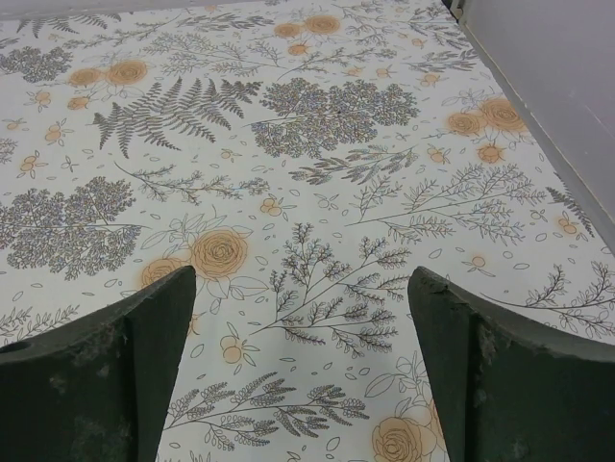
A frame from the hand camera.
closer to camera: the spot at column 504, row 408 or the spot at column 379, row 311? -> Of the spot at column 504, row 408 and the spot at column 379, row 311, the camera is closer to the spot at column 504, row 408.
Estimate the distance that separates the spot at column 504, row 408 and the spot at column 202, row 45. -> The actual distance between the spot at column 504, row 408 and the spot at column 202, row 45 is close to 42.5cm.
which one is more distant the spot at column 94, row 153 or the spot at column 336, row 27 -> Comparing how far the spot at column 94, row 153 and the spot at column 336, row 27 are from the camera, the farther is the spot at column 336, row 27.
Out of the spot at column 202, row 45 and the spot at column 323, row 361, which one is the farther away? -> Ranking the spot at column 202, row 45 and the spot at column 323, row 361 by depth, the farther comes out as the spot at column 202, row 45.
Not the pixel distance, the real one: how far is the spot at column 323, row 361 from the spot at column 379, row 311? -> From the spot at column 323, row 361 to the spot at column 379, row 311 it is 4.8cm.
